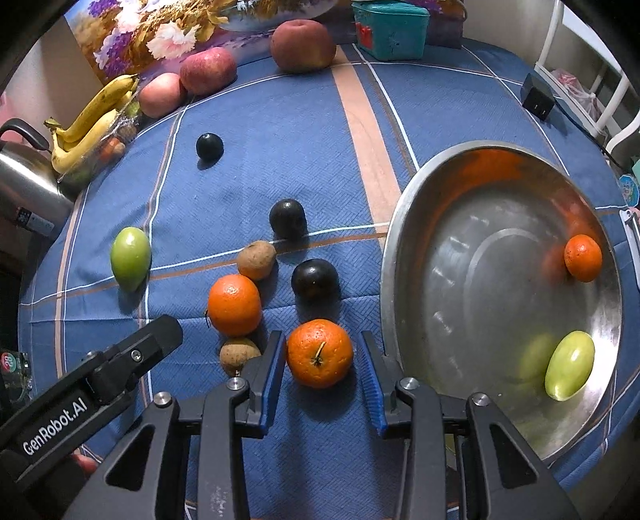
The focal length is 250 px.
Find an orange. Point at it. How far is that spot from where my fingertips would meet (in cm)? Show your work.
Where the fingertips would meet: pixel (320, 342), depth: about 12.9 cm
Orange: pixel (319, 347), depth: about 11.5 cm
Ahead = object depth - fingertip depth = 11.5 - 12.9 = -1.4 cm
Right of the fingertips: about -0.1 cm
Down from the fingertips: about -0.2 cm
Distance = sqrt(ahead^2 + right^2 + down^2) = sqrt((-1.4)^2 + (-0.1)^2 + (-0.2)^2) = 1.4 cm
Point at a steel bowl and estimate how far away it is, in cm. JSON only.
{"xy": [481, 299], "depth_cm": 13.5}
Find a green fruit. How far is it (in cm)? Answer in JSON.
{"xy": [132, 248], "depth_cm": 15.4}
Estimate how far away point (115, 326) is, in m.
0.169
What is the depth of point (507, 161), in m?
0.130
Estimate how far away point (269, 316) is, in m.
0.152
